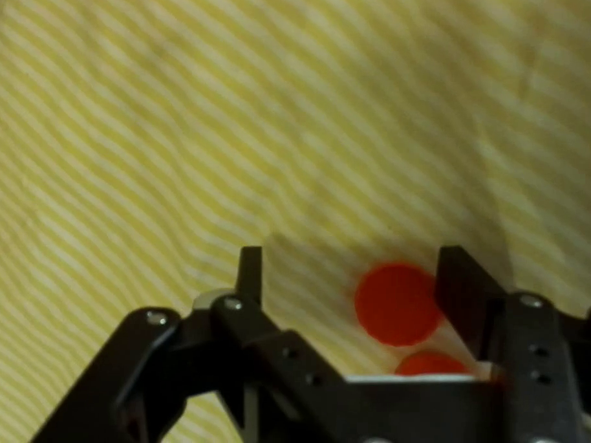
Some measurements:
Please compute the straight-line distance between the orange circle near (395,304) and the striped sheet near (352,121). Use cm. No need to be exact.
7
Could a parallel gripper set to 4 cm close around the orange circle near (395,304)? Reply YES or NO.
YES.
